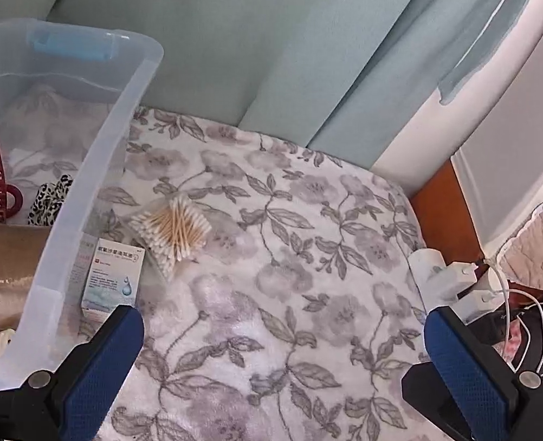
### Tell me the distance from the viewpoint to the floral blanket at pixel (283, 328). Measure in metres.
0.317 m

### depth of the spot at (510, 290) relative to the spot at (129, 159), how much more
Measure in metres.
0.081 m

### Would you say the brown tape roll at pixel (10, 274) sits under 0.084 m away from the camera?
nope

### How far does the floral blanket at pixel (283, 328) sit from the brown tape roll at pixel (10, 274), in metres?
0.248 m

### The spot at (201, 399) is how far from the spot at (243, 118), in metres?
0.357 m

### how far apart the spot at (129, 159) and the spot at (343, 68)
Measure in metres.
0.287 m

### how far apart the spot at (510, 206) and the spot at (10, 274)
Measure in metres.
0.526 m

